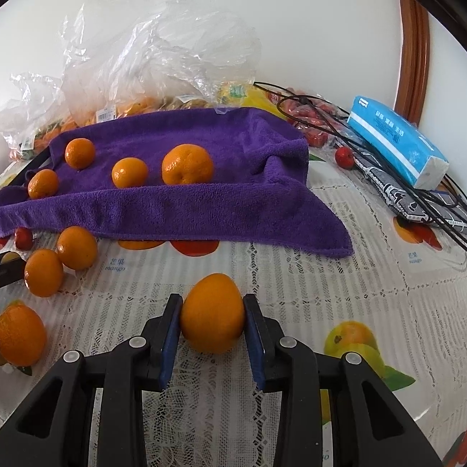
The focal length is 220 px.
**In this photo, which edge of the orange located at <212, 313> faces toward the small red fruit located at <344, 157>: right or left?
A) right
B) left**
A

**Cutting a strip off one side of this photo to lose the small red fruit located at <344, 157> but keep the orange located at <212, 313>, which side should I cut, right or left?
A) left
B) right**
B

